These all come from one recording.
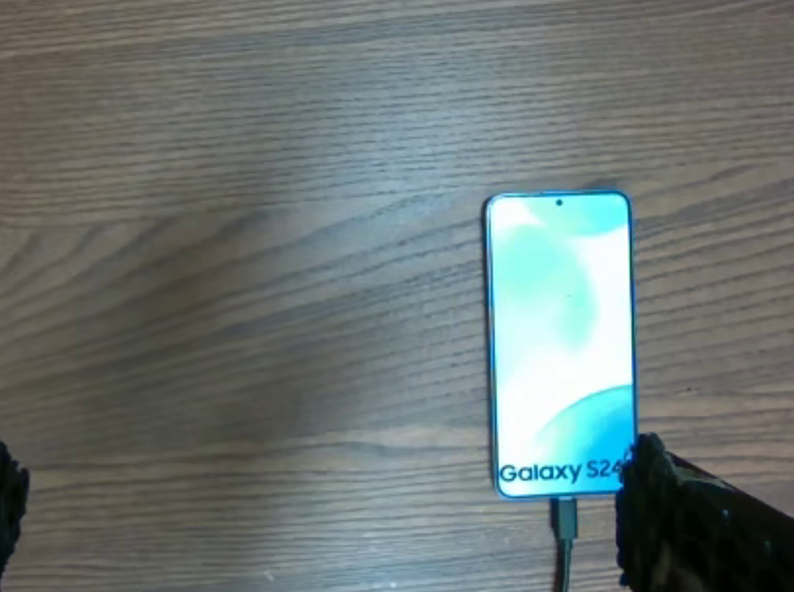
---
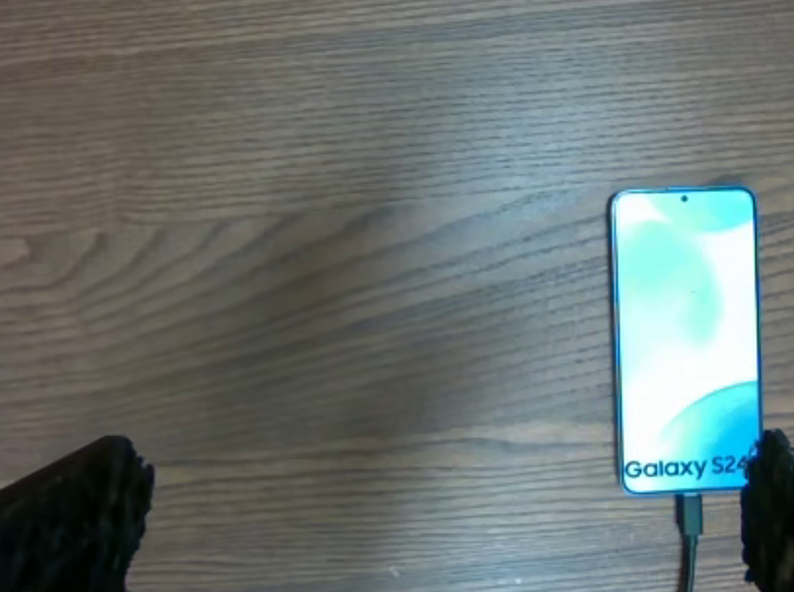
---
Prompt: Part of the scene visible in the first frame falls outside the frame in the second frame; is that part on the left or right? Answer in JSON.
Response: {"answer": "right"}

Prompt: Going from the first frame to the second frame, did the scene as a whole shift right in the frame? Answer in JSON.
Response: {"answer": "yes"}

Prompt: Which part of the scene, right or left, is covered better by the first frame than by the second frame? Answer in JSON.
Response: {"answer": "right"}

